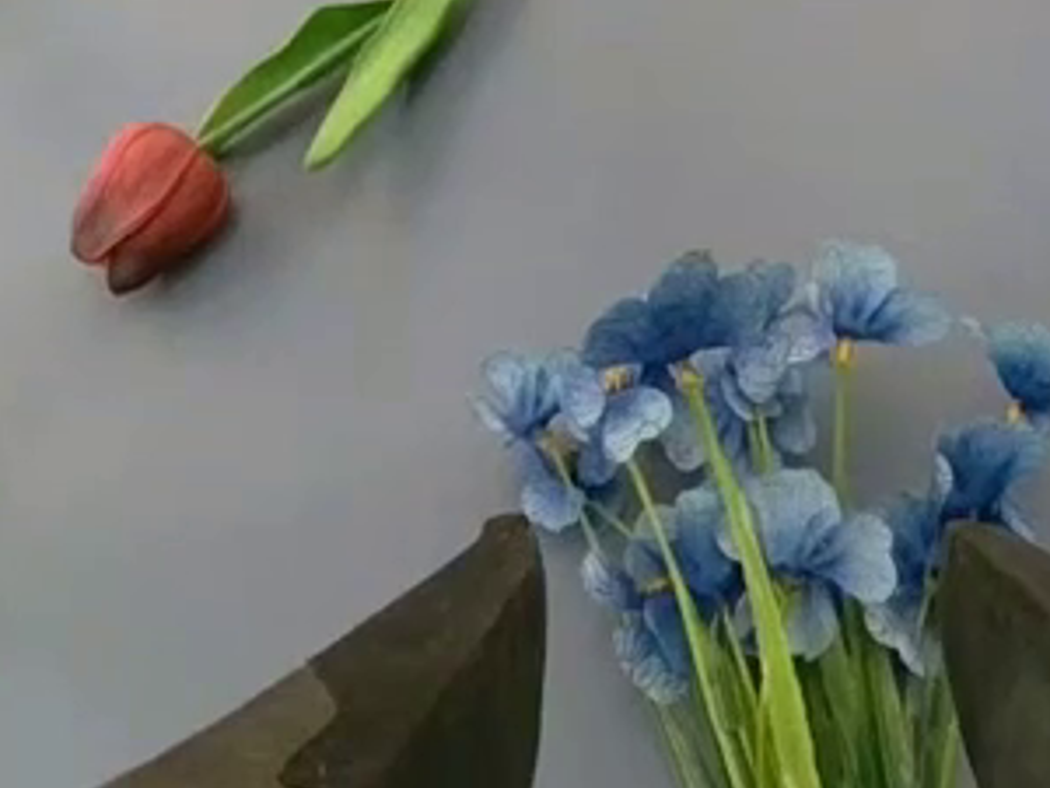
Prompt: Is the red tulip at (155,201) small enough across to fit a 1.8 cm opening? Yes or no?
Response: No.

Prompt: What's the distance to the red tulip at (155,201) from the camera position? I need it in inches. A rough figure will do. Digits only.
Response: 12

